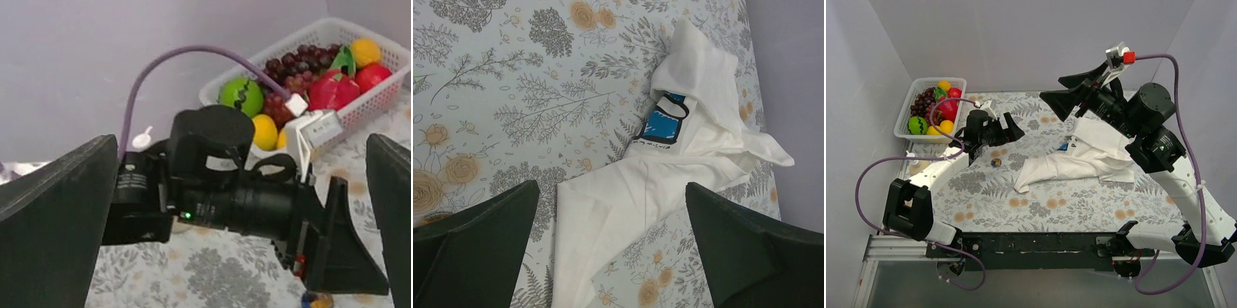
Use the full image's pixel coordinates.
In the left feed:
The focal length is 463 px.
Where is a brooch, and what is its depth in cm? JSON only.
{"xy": [316, 305], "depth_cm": 62.0}
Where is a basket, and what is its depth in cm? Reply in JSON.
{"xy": [386, 87], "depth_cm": 78.2}
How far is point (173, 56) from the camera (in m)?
0.877
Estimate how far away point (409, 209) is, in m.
0.109
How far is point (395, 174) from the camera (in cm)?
11.9
